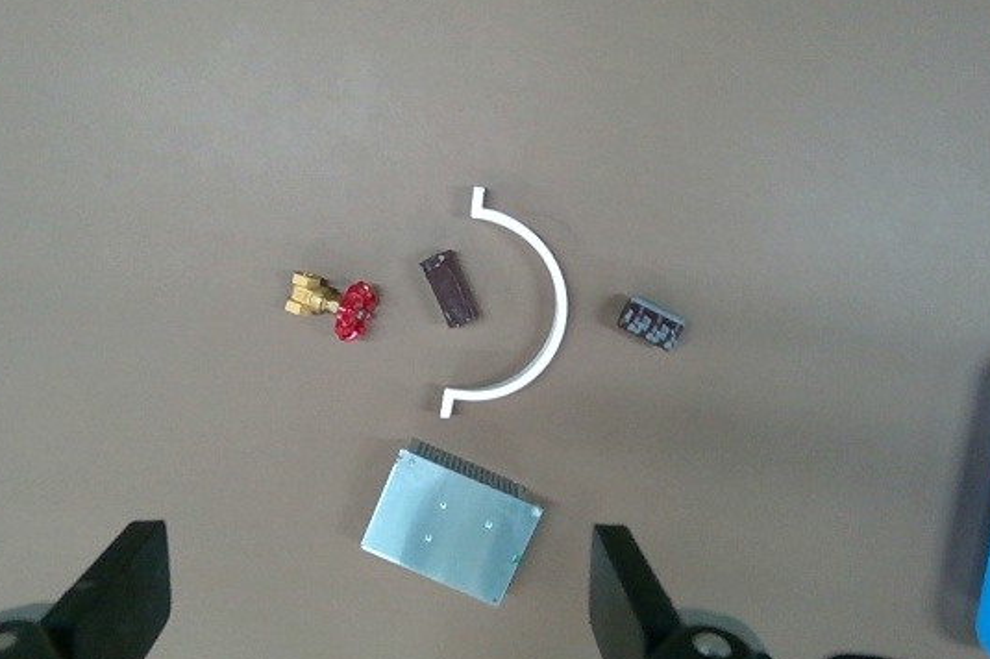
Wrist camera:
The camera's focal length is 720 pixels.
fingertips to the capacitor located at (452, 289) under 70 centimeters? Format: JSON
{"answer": true}
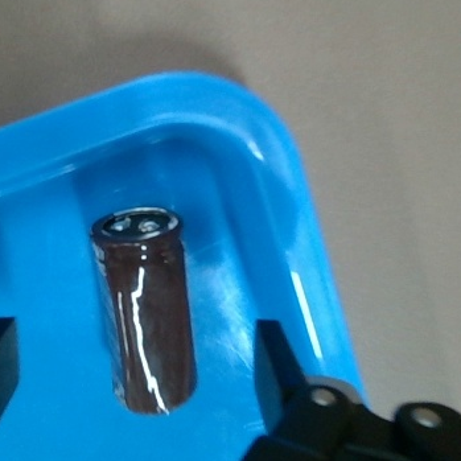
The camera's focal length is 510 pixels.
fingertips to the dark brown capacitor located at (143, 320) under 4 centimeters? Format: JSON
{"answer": true}
